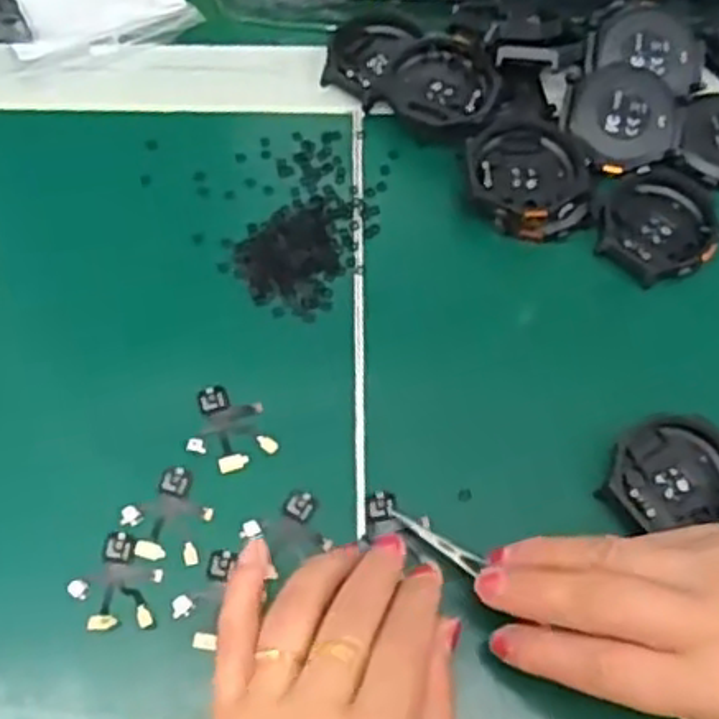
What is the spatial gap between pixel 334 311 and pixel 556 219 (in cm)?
10.2

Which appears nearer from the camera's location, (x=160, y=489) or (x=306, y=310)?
(x=160, y=489)

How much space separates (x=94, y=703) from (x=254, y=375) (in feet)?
0.441

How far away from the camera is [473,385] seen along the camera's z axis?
1.261 ft

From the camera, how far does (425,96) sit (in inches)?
16.83

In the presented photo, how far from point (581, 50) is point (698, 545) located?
9.66 inches

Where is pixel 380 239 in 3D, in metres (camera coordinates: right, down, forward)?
(0.009, -0.051, 0.409)

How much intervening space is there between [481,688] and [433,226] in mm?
191

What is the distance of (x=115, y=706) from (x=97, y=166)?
23.1 cm

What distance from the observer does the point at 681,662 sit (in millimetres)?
276

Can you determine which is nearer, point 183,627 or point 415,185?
point 183,627

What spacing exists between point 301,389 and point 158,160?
131 millimetres

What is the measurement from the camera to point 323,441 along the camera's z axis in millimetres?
368

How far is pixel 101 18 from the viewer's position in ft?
1.522

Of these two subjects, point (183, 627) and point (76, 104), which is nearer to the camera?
point (183, 627)

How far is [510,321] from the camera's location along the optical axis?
0.399m

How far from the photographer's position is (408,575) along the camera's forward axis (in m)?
0.324

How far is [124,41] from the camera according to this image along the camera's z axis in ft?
1.470

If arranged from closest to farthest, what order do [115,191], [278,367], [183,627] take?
1. [183,627]
2. [278,367]
3. [115,191]

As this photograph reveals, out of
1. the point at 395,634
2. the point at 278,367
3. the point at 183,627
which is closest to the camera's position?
the point at 395,634

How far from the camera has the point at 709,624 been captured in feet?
0.897

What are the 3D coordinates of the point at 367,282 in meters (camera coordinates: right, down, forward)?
(0.003, -0.032, 0.401)

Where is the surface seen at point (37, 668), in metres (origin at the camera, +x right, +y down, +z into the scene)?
(-0.113, 0.108, 0.329)
